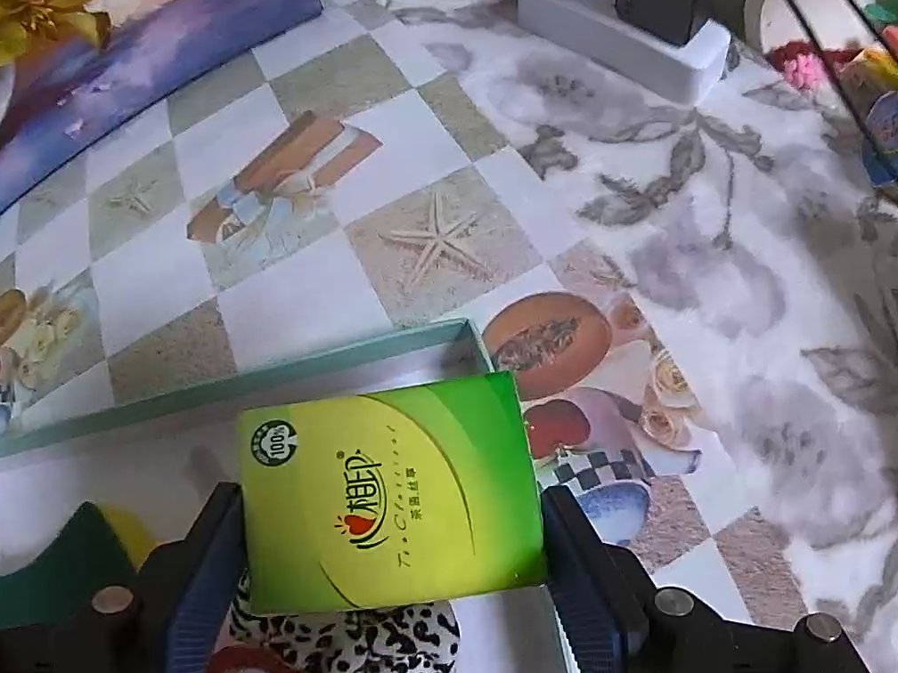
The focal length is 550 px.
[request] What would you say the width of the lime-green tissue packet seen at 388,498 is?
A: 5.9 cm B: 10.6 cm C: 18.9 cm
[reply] A
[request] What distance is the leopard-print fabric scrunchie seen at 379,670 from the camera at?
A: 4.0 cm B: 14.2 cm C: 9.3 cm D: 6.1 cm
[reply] B
